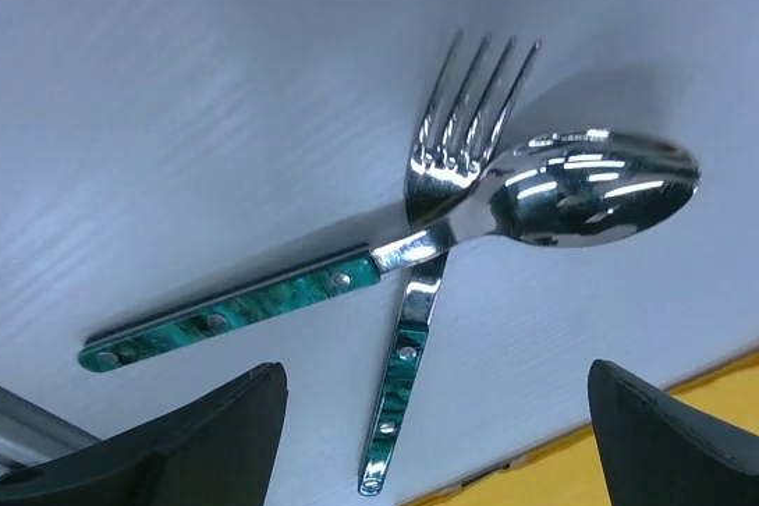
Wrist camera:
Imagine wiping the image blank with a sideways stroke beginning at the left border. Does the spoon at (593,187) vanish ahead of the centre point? No
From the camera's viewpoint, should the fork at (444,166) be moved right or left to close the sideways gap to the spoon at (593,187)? Right
